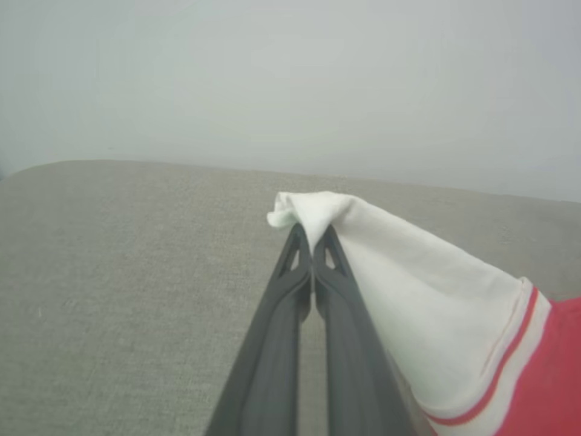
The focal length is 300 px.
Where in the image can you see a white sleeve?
(425, 284)

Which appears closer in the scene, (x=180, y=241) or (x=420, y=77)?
(x=180, y=241)

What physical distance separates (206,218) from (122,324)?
132 mm

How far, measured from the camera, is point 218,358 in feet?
0.68

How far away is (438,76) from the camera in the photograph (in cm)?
50.1

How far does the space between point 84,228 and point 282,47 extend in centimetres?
39.7

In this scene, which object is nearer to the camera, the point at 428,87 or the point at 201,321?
the point at 201,321

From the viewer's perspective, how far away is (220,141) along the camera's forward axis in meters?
0.60

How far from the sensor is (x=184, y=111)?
0.57 meters

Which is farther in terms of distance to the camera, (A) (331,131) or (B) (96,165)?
(A) (331,131)

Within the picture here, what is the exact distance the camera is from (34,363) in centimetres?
20.3

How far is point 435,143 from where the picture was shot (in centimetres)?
57.6

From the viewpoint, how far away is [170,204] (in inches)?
13.78

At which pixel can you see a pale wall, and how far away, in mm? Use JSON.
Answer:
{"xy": [329, 79], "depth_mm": 518}

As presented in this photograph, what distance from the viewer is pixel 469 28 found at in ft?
1.48

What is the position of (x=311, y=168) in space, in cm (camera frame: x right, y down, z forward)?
(4.4, -10.5, 62.1)

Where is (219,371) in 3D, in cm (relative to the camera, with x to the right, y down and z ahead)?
(-4.6, 10.0, 20.1)

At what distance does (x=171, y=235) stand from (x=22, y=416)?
162 millimetres

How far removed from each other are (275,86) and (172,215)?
32.4 cm
